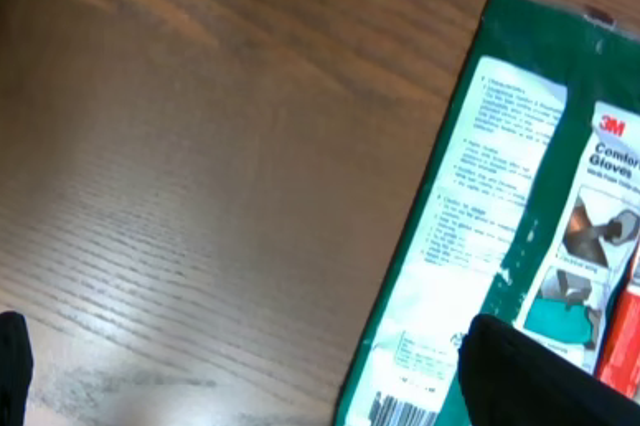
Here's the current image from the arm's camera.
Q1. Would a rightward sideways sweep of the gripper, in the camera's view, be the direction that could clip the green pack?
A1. Yes

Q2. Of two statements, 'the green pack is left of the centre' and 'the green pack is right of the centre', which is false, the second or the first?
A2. The first

